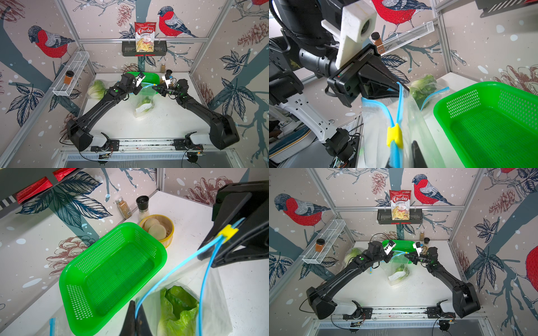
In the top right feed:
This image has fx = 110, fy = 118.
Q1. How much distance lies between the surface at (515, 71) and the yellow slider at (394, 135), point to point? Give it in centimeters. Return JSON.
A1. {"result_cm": 60.5}

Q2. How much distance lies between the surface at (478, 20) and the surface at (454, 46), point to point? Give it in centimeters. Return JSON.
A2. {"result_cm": 22.0}

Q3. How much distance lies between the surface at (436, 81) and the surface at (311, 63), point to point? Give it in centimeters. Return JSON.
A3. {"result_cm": 55.4}

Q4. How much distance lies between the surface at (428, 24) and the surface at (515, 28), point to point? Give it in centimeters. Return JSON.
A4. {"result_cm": 38.2}

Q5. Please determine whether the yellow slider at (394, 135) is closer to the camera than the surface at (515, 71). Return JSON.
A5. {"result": true}

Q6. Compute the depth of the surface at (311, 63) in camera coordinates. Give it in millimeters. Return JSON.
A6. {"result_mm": 202}

